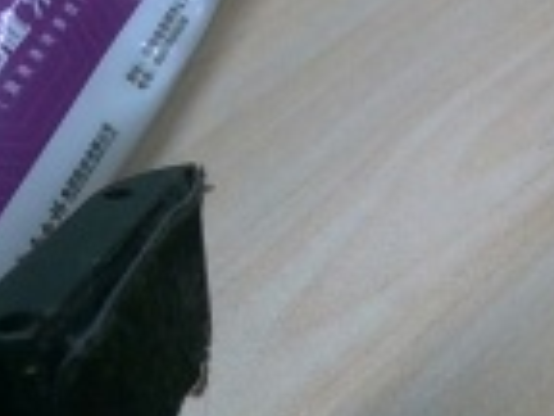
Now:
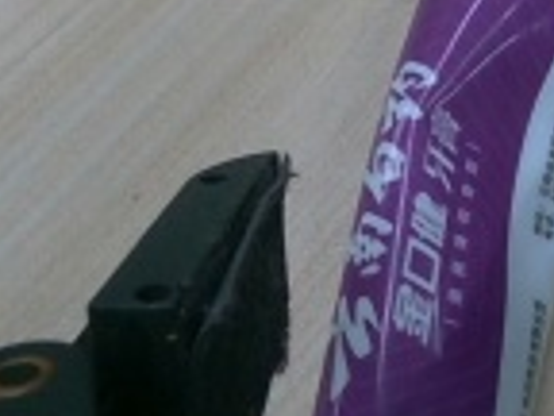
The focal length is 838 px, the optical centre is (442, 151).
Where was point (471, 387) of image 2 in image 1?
[3, 158]
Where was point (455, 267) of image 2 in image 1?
[22, 69]
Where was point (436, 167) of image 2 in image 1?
out of view
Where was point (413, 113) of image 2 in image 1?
out of view
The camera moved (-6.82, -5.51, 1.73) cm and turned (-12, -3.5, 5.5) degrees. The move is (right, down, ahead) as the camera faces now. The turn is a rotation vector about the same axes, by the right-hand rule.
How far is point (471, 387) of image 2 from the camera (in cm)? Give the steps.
Match in image 1: (3, 158)
Lens distortion: small
With the camera's turn undone = (3, 158) rotated by (12, 3.5, -5.5) degrees = (55, 22)
Shift in x = 55 - 471 = -416 px
Pixels from centre = 55 - 442 = -387 px
Depth = (focal length * move right - pixels from centre * move ahead) / shift = (838 * (-6.82) - (-387) * 1.73) / (-416) = (-5715.16 - (-669.51)) / (-416) = -5045.65 / (-416) = 12.1 cm
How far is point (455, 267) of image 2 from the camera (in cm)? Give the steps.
Match in image 1: (22, 69)
Lens distortion: small
With the camera's turn undone = (22, 69) rotated by (12, 3.5, -5.5) degrees = (55, -70)
Shift in x = 55 - 455 = -400 px
Pixels from centre = 55 - 442 = -387 px
Depth = (focal length * move right - pixels from centre * move ahead) / shift = (838 * (-6.82) - (-387) * 1.73) / (-400) = (-5715.16 - (-669.51)) / (-400) = -5045.65 / (-400) = 12.6 cm
